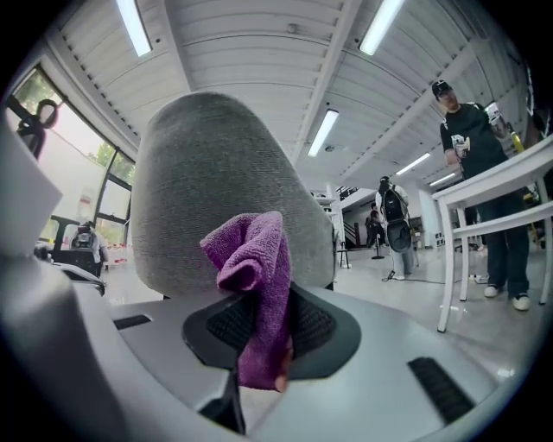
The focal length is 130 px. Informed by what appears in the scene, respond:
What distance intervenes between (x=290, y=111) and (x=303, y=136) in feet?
1.904

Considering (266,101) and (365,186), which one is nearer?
(266,101)

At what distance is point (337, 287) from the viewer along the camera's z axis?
5.221ft

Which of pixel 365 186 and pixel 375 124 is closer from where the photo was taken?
pixel 375 124

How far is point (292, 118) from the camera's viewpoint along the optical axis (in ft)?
7.139

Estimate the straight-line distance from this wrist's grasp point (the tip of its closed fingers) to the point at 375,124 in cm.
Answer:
356.5

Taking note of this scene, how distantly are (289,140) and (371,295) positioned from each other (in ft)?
10.556

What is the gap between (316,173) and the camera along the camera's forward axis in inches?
167.46

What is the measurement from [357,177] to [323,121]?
3.175 metres

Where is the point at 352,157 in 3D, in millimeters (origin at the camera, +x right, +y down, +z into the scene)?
(2215, -1756, 3248)

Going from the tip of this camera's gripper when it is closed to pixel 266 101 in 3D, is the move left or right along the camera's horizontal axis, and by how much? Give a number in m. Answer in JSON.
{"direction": "left", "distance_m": 0.134}

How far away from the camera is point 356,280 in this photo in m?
1.751

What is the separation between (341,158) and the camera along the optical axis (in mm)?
3334

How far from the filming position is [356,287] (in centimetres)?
147.3

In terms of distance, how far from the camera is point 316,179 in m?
4.332

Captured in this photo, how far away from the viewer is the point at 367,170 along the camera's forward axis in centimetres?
370.8

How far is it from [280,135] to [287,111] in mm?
634

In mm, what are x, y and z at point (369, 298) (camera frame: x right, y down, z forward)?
(1025, 865, 1111)

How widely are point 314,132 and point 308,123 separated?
1.610 ft

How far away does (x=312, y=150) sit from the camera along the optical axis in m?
2.580

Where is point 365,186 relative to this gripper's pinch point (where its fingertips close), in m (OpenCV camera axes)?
(3.425, -1.248, 4.175)

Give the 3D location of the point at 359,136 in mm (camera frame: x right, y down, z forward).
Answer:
(1992, -1922, 2463)

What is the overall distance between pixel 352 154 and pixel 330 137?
0.985 metres

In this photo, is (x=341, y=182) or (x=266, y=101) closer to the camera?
(x=266, y=101)
